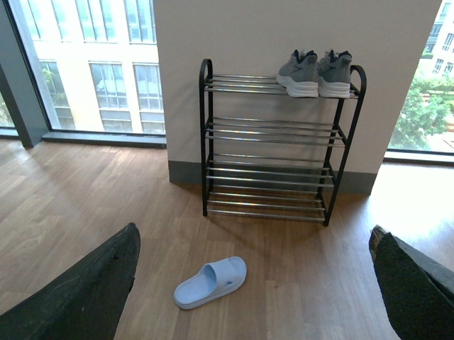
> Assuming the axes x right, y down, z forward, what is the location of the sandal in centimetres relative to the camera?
[-4.2, 30.2, 79.0]
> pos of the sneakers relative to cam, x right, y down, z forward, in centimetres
[23.2, -25.9, 72.9]
